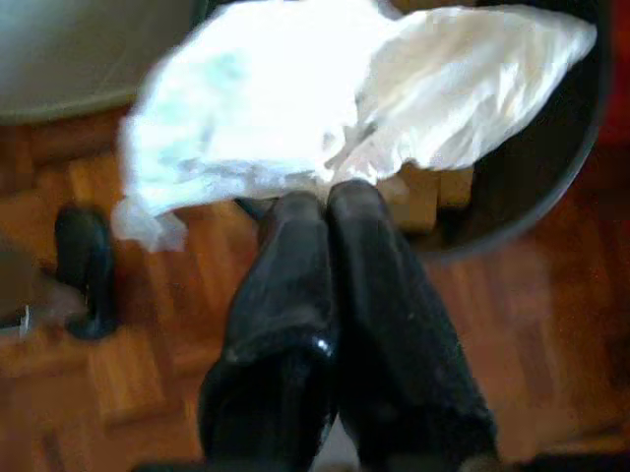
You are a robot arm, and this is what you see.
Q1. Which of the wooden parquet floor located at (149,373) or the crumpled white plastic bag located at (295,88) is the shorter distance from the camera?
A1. the crumpled white plastic bag

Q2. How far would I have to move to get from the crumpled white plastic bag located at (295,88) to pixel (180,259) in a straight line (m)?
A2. ~0.555 m

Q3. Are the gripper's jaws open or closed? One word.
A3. Closed

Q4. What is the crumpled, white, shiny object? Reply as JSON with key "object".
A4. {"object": "plastic bag"}

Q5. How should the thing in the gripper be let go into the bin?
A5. Centre it over the bin, then open the jaws.

